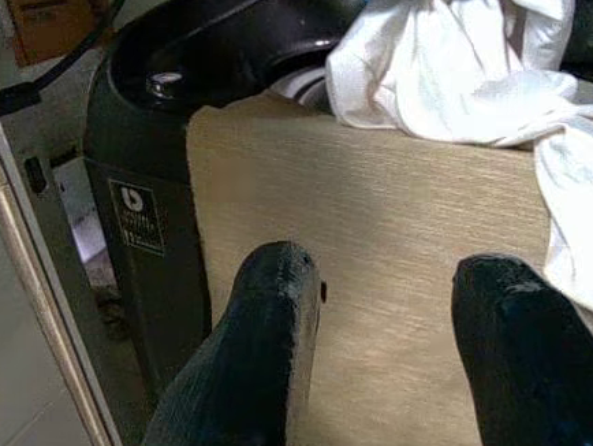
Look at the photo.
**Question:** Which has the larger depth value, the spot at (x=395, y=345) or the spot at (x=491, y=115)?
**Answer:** The spot at (x=395, y=345).

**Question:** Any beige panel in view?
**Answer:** Yep.

